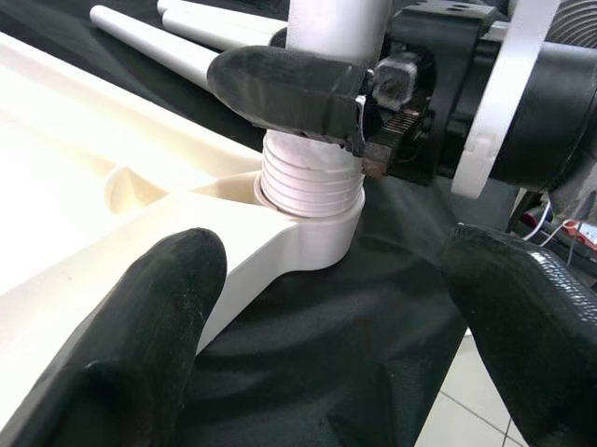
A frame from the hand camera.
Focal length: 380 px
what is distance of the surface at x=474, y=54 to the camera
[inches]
Roughly 4 inches
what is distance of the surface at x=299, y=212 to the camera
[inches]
Roughly 7 inches
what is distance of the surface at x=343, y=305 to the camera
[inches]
Roughly 7 inches
